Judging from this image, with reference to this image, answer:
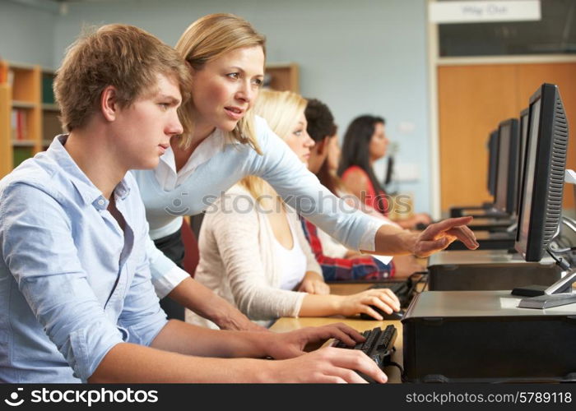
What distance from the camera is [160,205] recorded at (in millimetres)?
1849

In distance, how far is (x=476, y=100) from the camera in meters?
7.02

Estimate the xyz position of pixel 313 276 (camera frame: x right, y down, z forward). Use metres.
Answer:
(0.08, 0.22, 2.29)

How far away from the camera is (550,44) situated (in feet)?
22.6

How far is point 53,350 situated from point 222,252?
939mm

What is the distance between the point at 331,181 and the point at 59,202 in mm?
2084

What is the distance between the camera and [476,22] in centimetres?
677

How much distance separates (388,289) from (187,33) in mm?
766

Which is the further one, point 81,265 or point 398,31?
point 398,31

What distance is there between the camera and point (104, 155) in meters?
1.15

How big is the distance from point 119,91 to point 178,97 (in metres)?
0.10

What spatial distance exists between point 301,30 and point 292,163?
18.1ft

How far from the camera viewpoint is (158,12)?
23.3 feet

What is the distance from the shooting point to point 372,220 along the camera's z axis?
1.75m

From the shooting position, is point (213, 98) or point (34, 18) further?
point (34, 18)

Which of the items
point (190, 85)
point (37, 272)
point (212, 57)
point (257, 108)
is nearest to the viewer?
point (37, 272)

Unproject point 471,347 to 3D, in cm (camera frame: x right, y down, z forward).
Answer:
(26, 20, 107)

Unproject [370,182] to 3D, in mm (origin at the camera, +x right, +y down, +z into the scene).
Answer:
(480, -131, 4367)

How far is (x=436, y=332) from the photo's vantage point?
3.52 feet

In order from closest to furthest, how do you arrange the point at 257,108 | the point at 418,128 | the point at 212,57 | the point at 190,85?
the point at 190,85 < the point at 212,57 < the point at 257,108 < the point at 418,128

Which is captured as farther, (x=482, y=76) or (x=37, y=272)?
(x=482, y=76)

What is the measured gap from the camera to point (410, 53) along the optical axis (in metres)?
6.95

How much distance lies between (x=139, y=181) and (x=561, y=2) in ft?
19.4
